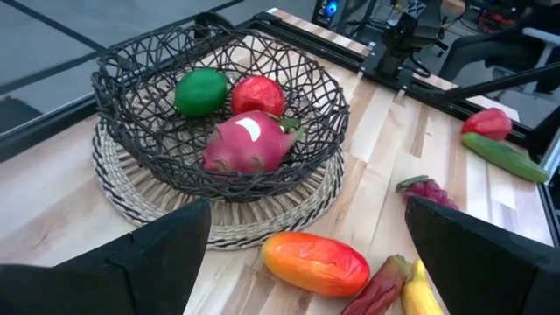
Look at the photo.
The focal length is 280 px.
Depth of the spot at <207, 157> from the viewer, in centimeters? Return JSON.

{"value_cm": 32.7}

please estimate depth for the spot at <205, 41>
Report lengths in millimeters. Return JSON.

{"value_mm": 557}

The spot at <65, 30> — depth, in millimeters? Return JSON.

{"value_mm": 2033}

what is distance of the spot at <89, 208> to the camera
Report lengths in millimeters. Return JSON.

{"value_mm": 328}

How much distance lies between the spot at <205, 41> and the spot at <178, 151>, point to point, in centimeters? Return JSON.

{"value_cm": 27.6}

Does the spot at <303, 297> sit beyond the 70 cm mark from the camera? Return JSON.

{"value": false}

